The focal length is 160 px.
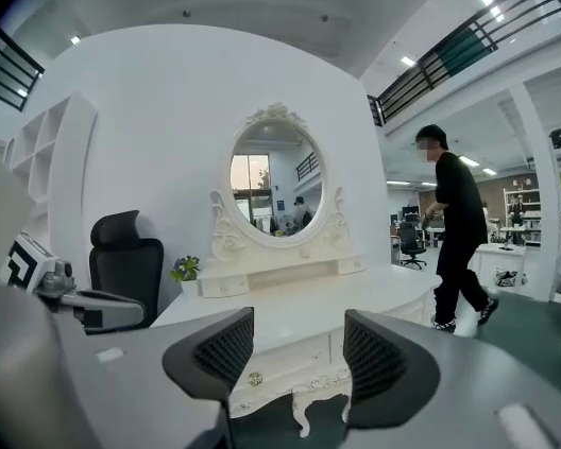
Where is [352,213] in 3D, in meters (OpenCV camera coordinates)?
(0.379, -0.060, 0.800)

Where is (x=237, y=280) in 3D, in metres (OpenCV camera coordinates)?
(-0.158, 0.201, 0.559)

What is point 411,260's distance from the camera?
2.960 metres

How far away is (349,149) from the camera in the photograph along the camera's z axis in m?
0.821

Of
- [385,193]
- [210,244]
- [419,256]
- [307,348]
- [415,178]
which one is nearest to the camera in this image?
[307,348]

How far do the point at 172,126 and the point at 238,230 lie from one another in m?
0.615

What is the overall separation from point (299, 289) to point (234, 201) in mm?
444

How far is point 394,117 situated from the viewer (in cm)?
219.6

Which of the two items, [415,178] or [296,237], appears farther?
[415,178]

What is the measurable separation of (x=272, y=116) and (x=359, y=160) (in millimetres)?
536

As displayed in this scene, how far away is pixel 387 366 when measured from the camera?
46 mm

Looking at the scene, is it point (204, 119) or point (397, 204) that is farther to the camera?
point (397, 204)

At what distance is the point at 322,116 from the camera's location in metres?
0.794

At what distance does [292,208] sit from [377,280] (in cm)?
49.1

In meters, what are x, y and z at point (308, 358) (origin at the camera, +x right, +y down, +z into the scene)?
(0.060, 0.324, 0.313)

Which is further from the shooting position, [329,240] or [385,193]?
[385,193]

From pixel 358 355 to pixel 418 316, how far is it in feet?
1.860

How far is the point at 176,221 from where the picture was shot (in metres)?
0.656

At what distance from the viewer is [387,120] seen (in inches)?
98.19

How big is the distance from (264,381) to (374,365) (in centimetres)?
37.7

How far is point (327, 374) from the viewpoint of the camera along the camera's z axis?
1.041 feet

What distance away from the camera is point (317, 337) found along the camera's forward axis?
321 millimetres

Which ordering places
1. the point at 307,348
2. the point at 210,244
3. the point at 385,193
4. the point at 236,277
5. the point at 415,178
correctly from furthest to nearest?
the point at 415,178
the point at 385,193
the point at 210,244
the point at 236,277
the point at 307,348
